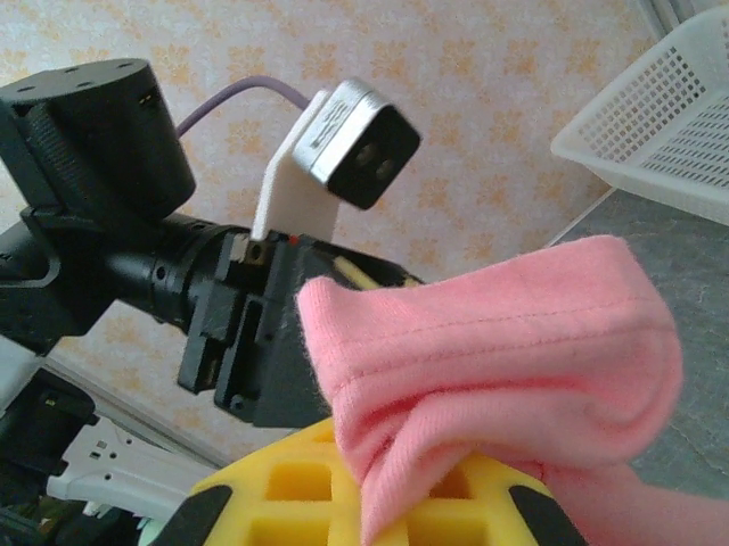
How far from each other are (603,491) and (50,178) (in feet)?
0.702

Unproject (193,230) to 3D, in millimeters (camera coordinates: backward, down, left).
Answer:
(-206, -18, 82)

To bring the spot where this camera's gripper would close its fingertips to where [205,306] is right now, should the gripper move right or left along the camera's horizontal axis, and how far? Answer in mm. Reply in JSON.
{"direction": "left", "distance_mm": 58}

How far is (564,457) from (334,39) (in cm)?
61.0

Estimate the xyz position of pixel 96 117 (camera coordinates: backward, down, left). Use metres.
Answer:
(-0.169, -0.058, 0.104)

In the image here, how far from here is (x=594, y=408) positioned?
0.071 meters

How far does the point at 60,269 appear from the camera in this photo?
8.14 inches

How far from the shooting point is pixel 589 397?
70mm

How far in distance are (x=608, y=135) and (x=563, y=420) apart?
0.676 meters

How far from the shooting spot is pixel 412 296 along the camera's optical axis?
0.070 metres

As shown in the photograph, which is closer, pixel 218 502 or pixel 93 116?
pixel 218 502

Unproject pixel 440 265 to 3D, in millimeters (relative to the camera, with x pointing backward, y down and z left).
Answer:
(-730, -6, -116)

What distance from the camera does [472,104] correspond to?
63.7 cm

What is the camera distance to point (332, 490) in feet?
0.213

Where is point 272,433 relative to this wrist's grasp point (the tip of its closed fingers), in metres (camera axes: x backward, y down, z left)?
(-0.719, 0.267, 0.177)

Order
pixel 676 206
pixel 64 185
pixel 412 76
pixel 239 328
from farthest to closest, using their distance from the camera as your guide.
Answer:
pixel 412 76 → pixel 676 206 → pixel 64 185 → pixel 239 328

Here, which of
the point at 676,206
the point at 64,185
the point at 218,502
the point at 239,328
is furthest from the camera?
the point at 676,206

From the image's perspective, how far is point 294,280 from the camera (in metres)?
0.151

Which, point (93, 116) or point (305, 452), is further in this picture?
point (93, 116)

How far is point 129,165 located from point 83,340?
635mm

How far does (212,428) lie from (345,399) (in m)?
0.825

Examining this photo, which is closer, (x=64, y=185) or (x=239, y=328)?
(x=239, y=328)

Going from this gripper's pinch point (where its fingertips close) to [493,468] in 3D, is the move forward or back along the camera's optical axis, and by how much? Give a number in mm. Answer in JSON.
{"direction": "back", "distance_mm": 25}

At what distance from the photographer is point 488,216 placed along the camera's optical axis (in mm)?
709

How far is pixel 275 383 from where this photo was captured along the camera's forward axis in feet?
0.491

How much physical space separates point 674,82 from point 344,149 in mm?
658

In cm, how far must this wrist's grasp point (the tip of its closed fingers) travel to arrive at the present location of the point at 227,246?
9.5
